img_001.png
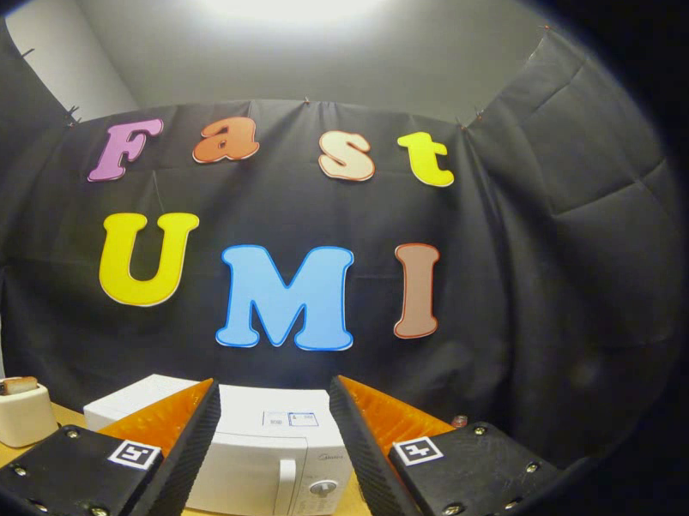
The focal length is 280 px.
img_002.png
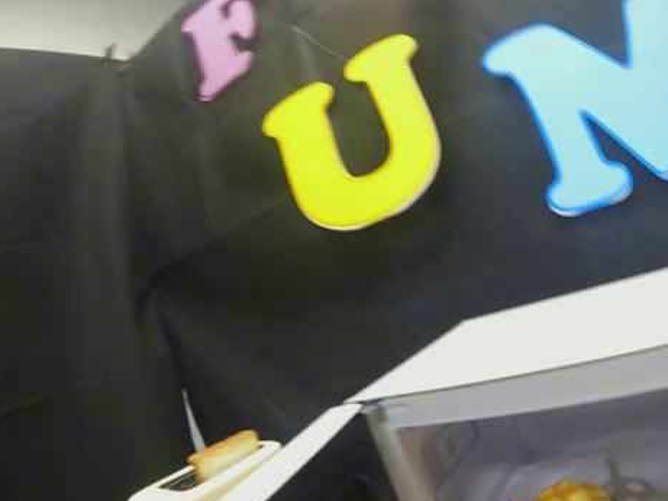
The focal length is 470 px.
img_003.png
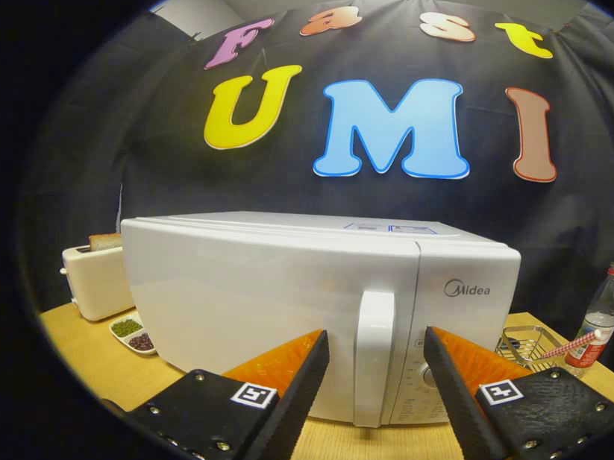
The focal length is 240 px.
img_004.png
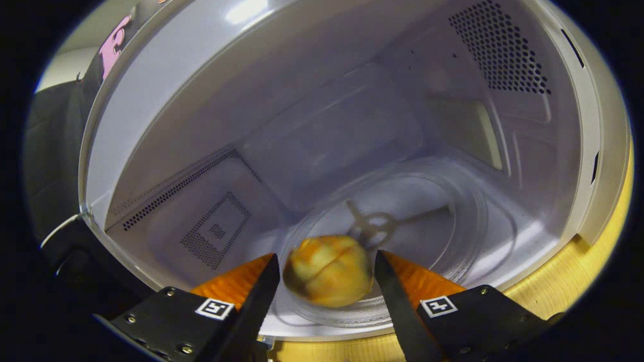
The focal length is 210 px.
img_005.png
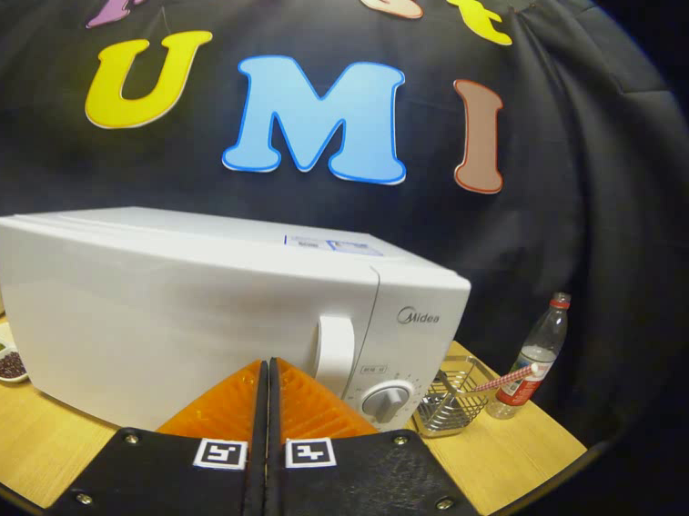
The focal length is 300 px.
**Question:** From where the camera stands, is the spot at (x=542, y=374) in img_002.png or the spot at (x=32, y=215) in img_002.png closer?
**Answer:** The spot at (x=542, y=374) in img_002.png

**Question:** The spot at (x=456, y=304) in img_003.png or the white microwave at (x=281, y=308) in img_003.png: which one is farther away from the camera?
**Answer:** The white microwave at (x=281, y=308) in img_003.png

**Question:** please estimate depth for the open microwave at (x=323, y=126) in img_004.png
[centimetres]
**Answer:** 27.6 cm

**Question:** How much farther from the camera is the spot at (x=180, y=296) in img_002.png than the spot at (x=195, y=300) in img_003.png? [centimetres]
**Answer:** 72.7 cm

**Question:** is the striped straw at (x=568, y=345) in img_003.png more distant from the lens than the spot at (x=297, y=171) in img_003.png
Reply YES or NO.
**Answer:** NO

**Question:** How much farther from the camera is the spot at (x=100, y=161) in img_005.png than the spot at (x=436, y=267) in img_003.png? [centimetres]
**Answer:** 29.4 cm

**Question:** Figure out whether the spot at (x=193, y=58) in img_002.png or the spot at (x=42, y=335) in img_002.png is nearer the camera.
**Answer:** The spot at (x=42, y=335) in img_002.png

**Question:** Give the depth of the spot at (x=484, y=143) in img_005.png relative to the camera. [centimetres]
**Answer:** 55.0 cm

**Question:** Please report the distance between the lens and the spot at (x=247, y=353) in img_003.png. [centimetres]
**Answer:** 18.2 cm

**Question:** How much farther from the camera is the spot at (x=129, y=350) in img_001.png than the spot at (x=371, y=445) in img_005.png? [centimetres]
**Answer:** 44.2 cm

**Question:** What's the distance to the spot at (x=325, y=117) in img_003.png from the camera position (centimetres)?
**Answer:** 50.5 cm

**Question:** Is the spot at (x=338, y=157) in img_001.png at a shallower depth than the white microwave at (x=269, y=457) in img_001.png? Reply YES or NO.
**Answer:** NO

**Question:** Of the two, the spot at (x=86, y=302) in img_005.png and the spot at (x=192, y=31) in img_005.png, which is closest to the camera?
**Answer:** The spot at (x=86, y=302) in img_005.png

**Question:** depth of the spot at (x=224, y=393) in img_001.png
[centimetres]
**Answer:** 44.3 cm

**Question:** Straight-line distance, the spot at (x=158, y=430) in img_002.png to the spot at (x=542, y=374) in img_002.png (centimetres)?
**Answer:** 82.8 cm

